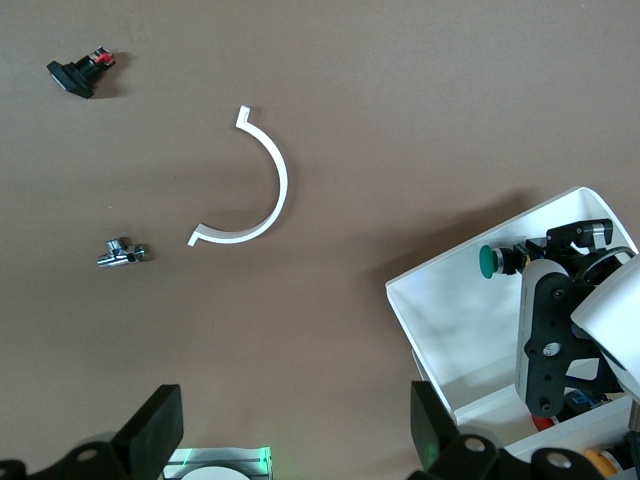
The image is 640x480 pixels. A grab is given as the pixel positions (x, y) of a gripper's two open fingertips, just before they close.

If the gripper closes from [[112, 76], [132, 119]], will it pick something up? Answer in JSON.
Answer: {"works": false, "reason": "misses"}

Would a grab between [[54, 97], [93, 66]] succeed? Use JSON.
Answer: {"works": false, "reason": "slips"}

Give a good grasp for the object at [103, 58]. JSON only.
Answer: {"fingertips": [[80, 50], [104, 93]]}

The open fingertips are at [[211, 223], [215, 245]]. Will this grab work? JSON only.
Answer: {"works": false, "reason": "off_balance"}

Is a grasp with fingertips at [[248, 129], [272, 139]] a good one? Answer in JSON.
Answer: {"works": false, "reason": "too_narrow"}

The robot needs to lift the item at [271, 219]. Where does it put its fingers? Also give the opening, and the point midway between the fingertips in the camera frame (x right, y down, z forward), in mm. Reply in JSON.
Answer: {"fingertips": [[268, 202], [288, 211]], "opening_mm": 29, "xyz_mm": [-59, -49, 515]}

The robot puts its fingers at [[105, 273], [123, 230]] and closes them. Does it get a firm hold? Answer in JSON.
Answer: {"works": true}

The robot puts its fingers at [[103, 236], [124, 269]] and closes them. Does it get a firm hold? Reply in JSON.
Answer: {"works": true}

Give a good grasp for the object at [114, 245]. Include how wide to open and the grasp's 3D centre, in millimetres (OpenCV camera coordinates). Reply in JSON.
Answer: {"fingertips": [[113, 278], [134, 230]], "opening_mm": 84, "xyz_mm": [-277, 15, 536]}

